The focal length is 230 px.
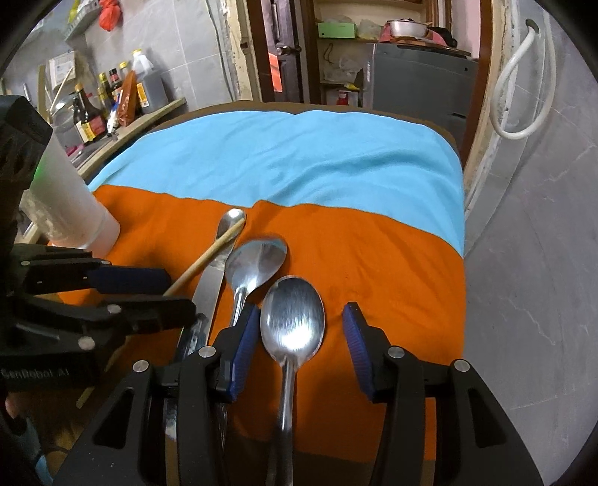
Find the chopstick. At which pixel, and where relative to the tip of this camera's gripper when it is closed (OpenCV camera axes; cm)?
(209, 257), offset (-6.0, -3.1, 2.1)

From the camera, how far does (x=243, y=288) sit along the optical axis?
0.129 m

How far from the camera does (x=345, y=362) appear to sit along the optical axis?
0.105 meters

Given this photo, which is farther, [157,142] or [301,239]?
[157,142]

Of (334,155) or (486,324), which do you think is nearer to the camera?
(334,155)

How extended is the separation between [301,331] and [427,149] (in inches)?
7.87

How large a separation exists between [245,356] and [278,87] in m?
1.366

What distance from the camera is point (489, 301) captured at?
51.5 centimetres

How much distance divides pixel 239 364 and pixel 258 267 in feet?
0.219

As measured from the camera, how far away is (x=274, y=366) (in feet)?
0.354

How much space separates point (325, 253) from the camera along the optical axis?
0.144m

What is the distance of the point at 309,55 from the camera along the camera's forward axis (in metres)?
1.170

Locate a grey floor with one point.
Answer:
(530, 299)

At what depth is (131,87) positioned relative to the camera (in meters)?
0.443

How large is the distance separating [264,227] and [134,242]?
0.390 ft

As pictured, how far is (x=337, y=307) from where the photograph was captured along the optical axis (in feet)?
0.400

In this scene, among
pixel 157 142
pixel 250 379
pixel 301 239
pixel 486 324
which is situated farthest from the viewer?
pixel 486 324

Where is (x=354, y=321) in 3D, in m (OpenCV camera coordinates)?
(0.026, 0.032, 0.098)

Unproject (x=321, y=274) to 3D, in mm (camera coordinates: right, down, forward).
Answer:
(15, 15, 135)
